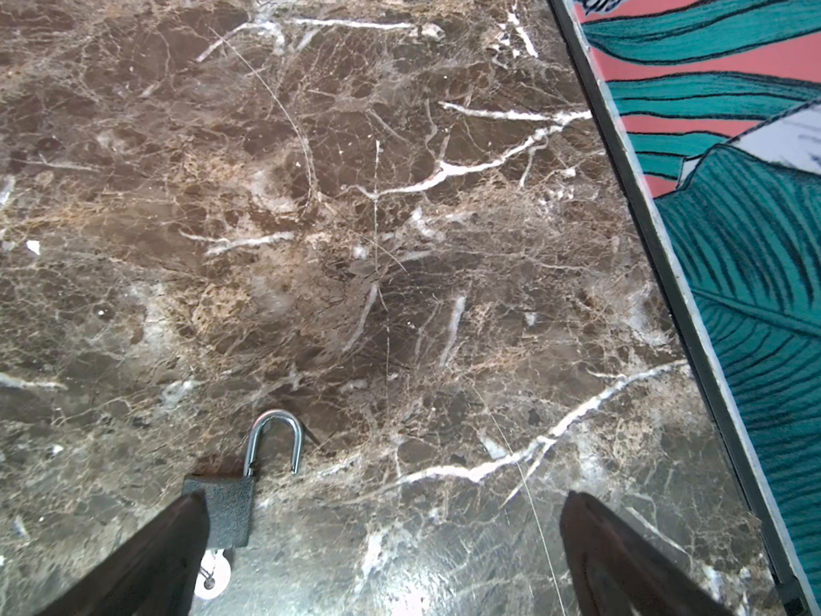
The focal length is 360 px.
The gap from the gripper tips to the dark-looking padlock at 226,493 is around 0.105 meters.
